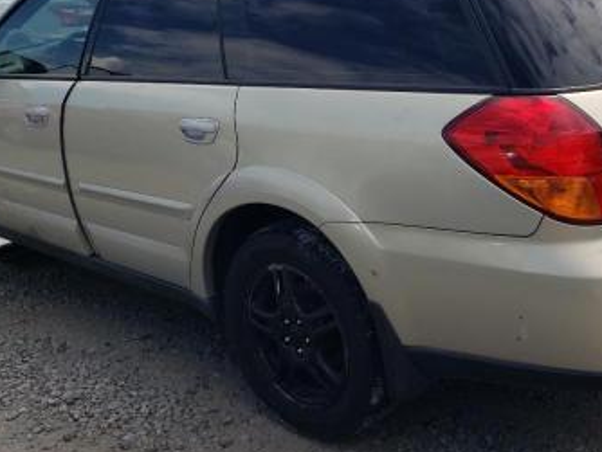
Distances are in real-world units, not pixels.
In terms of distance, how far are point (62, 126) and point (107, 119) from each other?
336mm

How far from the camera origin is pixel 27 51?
4.27m

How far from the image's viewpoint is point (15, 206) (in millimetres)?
4430

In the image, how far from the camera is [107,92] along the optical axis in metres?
3.71

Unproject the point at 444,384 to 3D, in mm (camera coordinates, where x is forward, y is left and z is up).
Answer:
(3560, -524, -577)

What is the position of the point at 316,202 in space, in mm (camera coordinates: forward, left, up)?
(2901, -46, 71)

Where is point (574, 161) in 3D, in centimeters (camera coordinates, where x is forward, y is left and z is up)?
(246, -71, 17)

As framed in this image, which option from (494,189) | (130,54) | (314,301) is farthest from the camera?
(130,54)

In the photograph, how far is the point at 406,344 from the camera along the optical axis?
2.84 m

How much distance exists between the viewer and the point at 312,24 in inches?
120

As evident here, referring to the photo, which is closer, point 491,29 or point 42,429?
point 491,29

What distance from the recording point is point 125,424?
355cm

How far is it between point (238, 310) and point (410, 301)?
80 centimetres

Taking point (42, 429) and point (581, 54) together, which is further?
point (42, 429)

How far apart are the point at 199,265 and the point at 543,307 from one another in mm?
1366

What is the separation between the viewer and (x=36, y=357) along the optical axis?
415 cm

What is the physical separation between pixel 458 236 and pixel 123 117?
4.99 feet

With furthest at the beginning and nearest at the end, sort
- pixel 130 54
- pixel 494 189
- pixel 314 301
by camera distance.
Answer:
pixel 130 54 → pixel 314 301 → pixel 494 189

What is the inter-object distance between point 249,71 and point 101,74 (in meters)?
0.84

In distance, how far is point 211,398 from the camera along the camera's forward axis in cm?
367

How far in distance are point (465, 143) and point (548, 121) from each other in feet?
0.75

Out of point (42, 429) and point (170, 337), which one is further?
point (170, 337)

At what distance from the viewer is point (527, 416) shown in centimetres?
333
